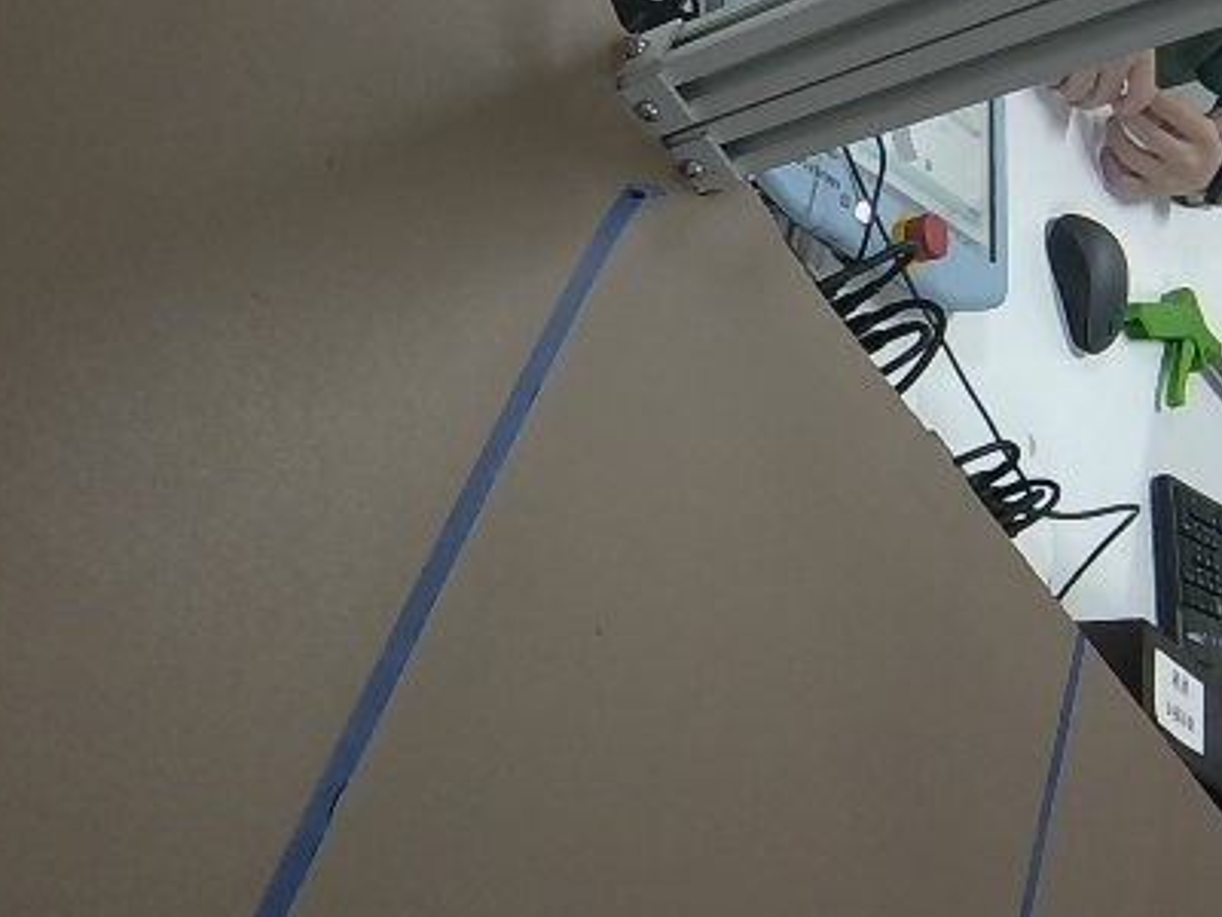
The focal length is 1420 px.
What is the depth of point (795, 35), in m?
0.510
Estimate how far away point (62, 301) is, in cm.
38.2
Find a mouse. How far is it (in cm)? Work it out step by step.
Pixel: (1086, 252)
Edges: (1075, 215), (1109, 342)
Apparent size = sqrt((1109 - 1075)**2 + (342 - 215)**2) = 131 px
Actual size ~ 10.1 cm
Depth = focal length * actual size / apparent size = 1420 * 10.1 / 131 = 109.5 cm
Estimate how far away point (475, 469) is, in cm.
47.8
